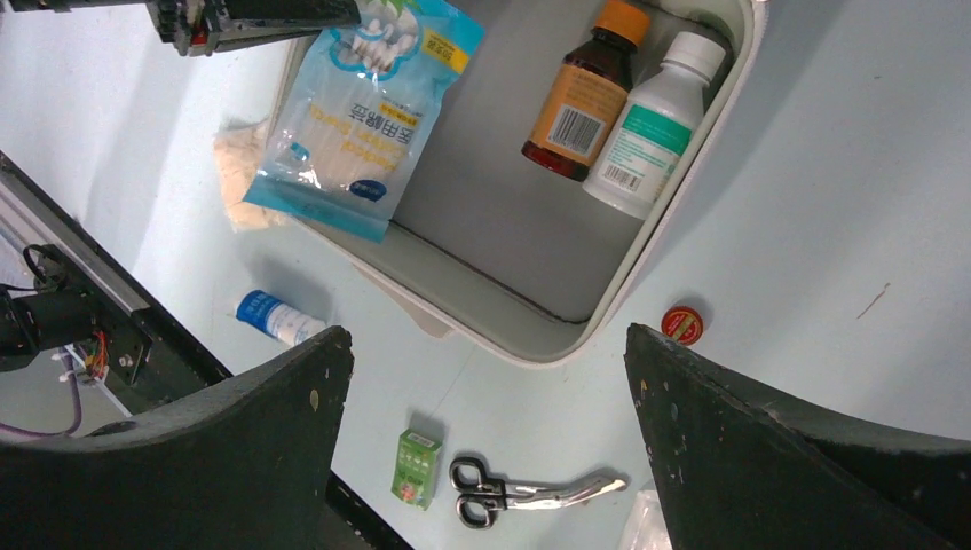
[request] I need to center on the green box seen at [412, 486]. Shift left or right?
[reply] Left
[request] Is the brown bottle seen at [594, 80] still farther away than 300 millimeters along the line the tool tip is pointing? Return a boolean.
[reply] False
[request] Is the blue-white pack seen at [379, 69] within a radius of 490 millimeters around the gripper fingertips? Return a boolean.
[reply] True
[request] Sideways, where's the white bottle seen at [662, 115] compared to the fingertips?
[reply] Right: 93 millimeters
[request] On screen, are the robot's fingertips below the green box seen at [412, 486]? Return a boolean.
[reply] False
